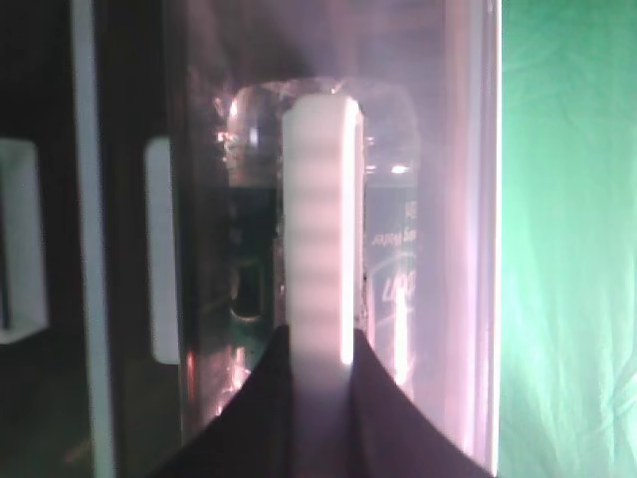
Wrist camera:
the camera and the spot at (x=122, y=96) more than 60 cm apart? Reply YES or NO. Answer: NO
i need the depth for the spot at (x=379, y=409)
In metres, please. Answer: 0.082
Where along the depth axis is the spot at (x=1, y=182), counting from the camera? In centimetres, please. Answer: 23.8
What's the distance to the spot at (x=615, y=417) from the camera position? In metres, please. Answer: 0.411
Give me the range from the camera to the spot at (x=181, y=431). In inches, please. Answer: 9.8
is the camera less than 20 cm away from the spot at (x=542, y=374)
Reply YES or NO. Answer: NO
